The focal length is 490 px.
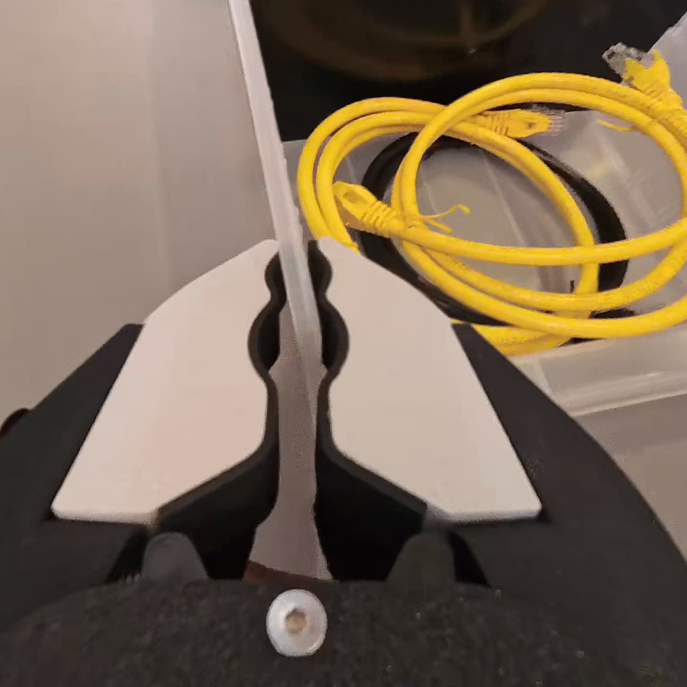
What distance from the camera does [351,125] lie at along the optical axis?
0.190 meters

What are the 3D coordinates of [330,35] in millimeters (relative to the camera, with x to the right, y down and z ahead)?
(-6, -120, 175)

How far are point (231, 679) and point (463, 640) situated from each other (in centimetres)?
2.2

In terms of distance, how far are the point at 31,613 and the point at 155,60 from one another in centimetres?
26.6

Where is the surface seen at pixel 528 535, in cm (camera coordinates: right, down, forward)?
(2.2, 2.2, 6.6)

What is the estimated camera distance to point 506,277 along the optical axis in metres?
0.223

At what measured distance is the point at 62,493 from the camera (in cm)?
6.5

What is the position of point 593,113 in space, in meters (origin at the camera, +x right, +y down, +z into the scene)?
(0.132, -0.125, 0.261)

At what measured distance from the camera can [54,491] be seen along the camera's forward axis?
0.065 metres

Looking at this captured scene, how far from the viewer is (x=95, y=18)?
24.1 cm

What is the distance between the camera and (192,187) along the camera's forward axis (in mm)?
216

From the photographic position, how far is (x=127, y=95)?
8.94 inches

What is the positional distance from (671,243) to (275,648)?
174 mm

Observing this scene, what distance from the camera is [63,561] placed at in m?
0.059

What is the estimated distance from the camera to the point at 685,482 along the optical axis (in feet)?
0.671
